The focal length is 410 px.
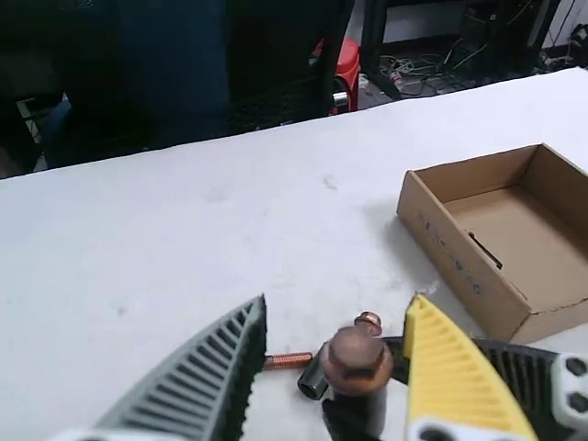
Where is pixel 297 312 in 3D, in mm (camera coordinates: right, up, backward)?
(1, -69, -320)

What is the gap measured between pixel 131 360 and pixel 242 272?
105mm

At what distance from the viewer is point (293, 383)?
282 mm

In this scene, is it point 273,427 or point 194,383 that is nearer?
point 194,383

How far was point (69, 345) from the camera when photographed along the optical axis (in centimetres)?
30.0

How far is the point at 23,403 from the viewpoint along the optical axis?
0.892ft

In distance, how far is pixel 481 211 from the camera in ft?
1.38

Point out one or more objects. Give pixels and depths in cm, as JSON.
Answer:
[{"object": "loose copper shank", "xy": [288, 360], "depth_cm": 28.9}]

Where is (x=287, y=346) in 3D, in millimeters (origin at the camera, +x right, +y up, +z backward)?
(-6, -90, -302)

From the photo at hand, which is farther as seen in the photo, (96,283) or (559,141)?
(559,141)

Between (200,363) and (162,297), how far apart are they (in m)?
0.25

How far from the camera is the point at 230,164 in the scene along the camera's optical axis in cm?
45.8

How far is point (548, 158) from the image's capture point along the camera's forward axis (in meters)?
0.41

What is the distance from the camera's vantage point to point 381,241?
369 millimetres

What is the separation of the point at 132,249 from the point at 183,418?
310mm

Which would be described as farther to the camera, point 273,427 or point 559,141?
point 559,141

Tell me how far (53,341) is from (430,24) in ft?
8.48

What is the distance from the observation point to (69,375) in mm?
285
